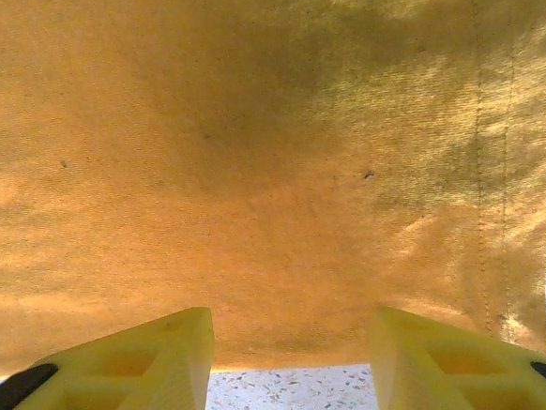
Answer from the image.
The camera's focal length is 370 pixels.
**how far is the hand from the orange-yellow cloth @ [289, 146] at the finger tips
Options: 0.050 m | 0.086 m**
0.050 m

